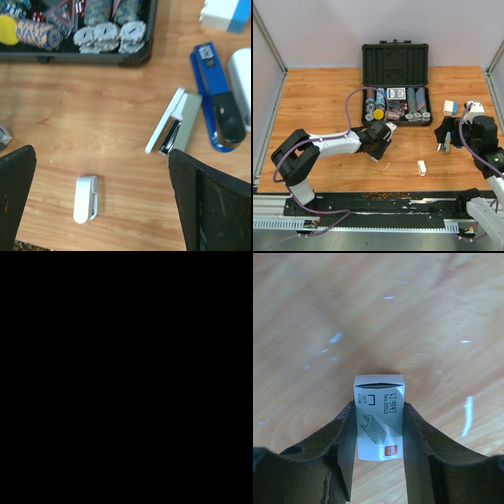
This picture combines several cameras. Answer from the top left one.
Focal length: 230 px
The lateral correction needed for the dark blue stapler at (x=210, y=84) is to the right.
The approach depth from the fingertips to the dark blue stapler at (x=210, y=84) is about 138 millimetres.
